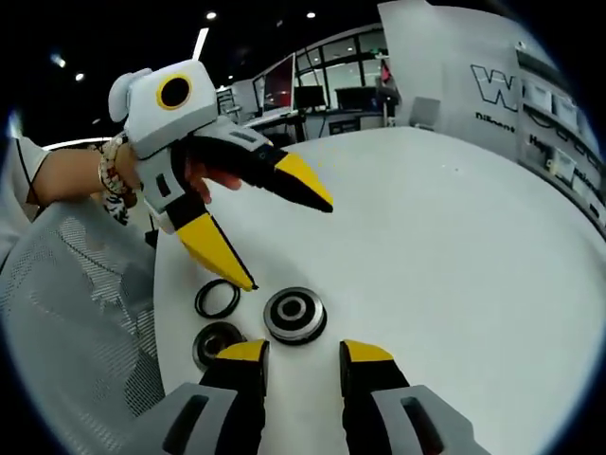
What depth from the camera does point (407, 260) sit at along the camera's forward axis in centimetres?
17.4

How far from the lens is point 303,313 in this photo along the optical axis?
128 mm

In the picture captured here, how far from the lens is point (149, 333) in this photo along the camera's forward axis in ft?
0.507

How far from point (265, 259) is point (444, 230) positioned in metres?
0.209

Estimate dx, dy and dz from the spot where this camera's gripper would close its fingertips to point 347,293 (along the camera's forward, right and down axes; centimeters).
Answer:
(3.2, 3.1, -2.0)

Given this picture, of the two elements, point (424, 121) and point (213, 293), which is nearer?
point (213, 293)

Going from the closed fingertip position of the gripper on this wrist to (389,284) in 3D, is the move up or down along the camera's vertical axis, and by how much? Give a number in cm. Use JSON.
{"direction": "up", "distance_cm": 2.6}

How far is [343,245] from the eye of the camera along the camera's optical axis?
7.96 inches

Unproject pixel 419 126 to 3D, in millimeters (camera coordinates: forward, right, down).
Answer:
(1448, 1098, -1109)

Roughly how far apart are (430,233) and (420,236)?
15 millimetres

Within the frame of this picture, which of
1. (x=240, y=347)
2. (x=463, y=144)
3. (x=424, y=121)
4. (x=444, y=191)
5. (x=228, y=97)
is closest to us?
(x=240, y=347)

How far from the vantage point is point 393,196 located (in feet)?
0.882

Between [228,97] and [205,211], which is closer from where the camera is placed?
[205,211]

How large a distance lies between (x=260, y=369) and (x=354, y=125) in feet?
7.731

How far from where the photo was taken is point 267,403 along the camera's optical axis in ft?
0.316

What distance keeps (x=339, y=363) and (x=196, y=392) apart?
0.305ft

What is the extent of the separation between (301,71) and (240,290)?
4744 mm

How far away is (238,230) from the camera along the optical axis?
0.253 m

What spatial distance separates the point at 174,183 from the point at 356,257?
0.543ft

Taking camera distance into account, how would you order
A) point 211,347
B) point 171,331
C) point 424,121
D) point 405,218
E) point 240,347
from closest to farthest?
1. point 240,347
2. point 211,347
3. point 171,331
4. point 405,218
5. point 424,121

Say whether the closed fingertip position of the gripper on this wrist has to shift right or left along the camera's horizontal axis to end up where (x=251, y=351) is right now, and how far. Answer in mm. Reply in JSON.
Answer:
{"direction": "left", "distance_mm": 31}

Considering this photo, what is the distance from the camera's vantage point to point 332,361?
11.6 centimetres

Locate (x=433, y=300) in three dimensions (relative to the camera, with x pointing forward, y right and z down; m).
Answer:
(0.136, 0.105, 0.047)

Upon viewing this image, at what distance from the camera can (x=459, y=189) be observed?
27.2cm

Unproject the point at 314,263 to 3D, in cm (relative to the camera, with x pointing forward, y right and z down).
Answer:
(18.9, 0.9, 1.9)

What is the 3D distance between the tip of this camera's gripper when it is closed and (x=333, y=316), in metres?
0.026

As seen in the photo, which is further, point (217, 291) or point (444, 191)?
point (444, 191)
